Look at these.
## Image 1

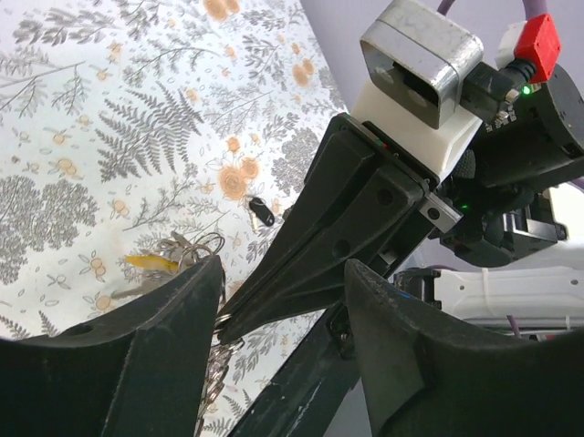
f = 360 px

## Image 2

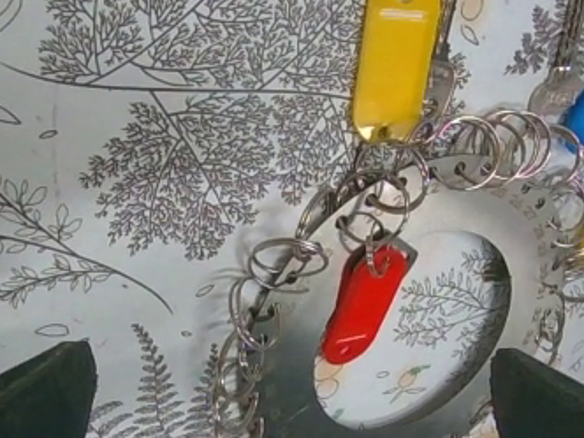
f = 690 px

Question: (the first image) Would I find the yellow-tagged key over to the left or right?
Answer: left

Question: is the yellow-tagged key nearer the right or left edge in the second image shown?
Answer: right

